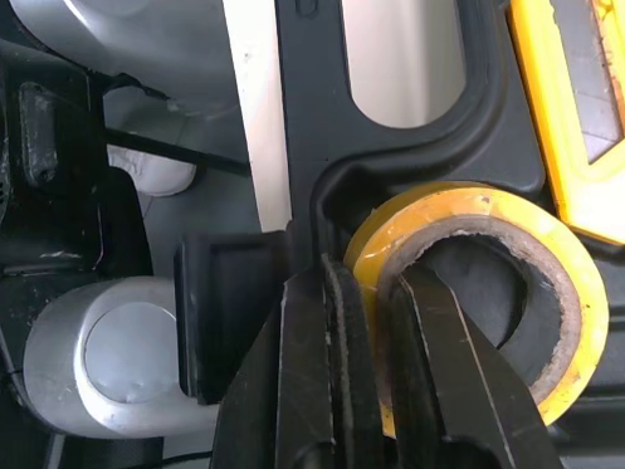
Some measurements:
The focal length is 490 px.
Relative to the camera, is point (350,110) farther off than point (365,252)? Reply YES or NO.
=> YES
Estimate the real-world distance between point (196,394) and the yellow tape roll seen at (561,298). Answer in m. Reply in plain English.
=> ~0.075 meters
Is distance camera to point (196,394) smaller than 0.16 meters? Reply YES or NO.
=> YES
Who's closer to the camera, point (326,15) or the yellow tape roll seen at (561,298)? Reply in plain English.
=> Closer: the yellow tape roll seen at (561,298)
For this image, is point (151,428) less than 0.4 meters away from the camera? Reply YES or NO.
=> YES
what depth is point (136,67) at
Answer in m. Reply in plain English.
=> The camera is 0.372 meters from point (136,67).
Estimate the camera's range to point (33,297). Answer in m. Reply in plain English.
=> I'd say 0.275 meters.
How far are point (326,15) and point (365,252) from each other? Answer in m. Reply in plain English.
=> Approximately 0.064 meters.
